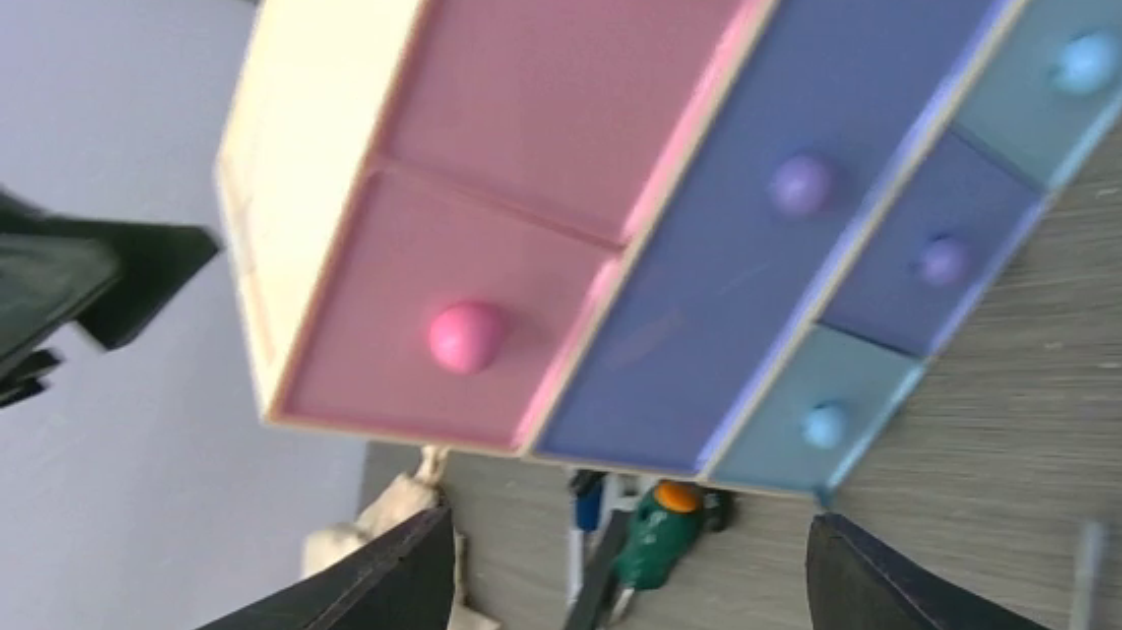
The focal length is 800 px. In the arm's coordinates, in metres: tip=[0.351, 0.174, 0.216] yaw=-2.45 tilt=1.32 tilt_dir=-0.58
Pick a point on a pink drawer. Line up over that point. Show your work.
Pink drawer: at (454, 307)
Going straight down, the gripper lands at: (1077, 598)
Gap right in the picture ≈ -0.067 m
Gap up in the picture ≈ 0.070 m
Picture right, in the arm's axes = (cos(yaw), sin(yaw)) = (cos(-2.45), sin(-2.45)) = (-0.770, -0.638)
Picture up, in the arm's axes = (-sin(yaw), cos(yaw)) = (0.638, -0.770)
Move = gap right · picture right + gap up · picture up = -0.067 · (-0.770, -0.638) + 0.070 · (0.638, -0.770) = (0.096, -0.011) m
Target = tip + move = (0.351, 0.174) + (0.096, -0.011) = (0.447, 0.163) m
Distance to move = √(0.096² + (-0.011)²) = 0.097 m
Already lined up (within 0.02 m)? 0.097 ≥ 0.02, so no
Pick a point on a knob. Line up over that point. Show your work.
Knob: at (1086, 68)
Going straight down, the gripper lands at: (1077, 598)
Gap right in the picture ≈ 0.050 m
Gap up in the picture ≈ 0.160 m
Picture right, in the arm's axes = (cos(yaw), sin(yaw)) = (cos(-2.45), sin(-2.45)) = (-0.770, -0.638)
Picture up, in the arm's axes = (-sin(yaw), cos(yaw)) = (0.638, -0.770)
Move = gap right · picture right + gap up · picture up = 0.050 · (-0.770, -0.638) + 0.160 · (0.638, -0.770) = (0.064, -0.155) m
Target = tip + move = (0.351, 0.174) + (0.064, -0.155) = (0.415, 0.019) m
Distance to move = √(0.064² + (-0.155)²) = 0.168 m
Already lined up (within 0.02 m)? 0.168 ≥ 0.02, so no
